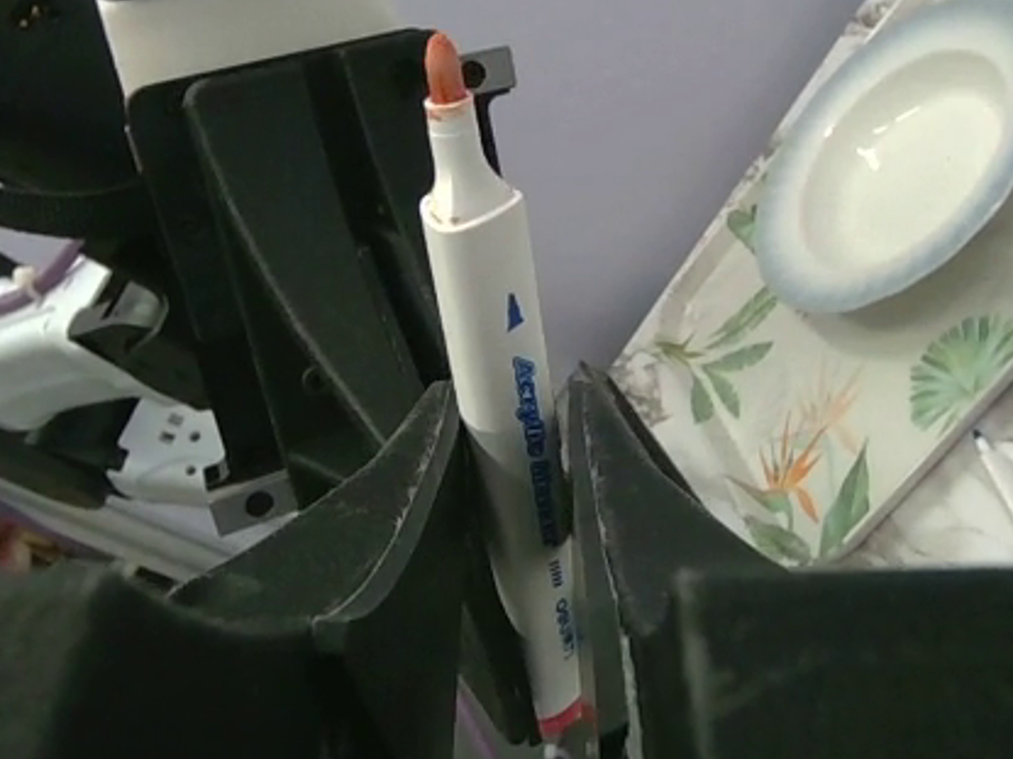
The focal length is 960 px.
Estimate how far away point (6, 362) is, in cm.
41.0
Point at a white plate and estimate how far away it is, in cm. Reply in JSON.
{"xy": [909, 150], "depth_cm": 57.8}
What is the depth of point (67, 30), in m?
0.232
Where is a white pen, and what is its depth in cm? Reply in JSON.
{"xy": [474, 213], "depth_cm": 10.9}
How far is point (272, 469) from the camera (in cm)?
20.9
